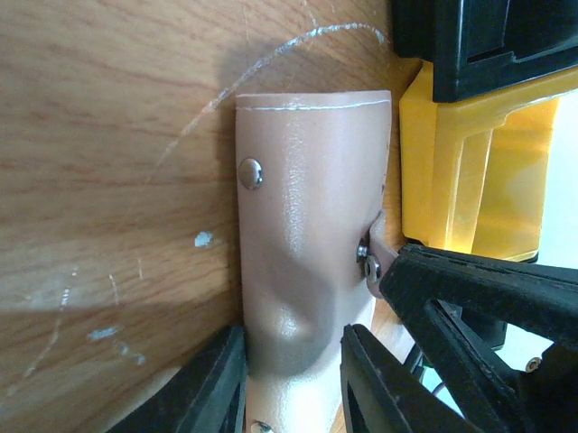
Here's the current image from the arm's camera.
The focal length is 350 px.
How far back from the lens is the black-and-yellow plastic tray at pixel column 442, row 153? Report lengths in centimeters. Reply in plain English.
Measured from the camera, the black-and-yellow plastic tray at pixel column 442, row 153 is 15.6 centimeters away.
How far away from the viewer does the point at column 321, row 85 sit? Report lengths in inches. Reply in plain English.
The point at column 321, row 85 lies at roughly 4.4 inches from the camera.
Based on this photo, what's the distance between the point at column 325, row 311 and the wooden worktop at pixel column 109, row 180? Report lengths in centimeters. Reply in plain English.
The distance from the point at column 325, row 311 to the wooden worktop at pixel column 109, row 180 is 6.1 centimeters.
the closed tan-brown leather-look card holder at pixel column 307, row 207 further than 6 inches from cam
no
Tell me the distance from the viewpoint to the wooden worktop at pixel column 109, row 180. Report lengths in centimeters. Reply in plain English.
In camera coordinates, the wooden worktop at pixel column 109, row 180 has a depth of 5.9 centimeters.
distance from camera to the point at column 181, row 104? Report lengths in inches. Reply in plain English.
The point at column 181, row 104 sits 2.7 inches from the camera.
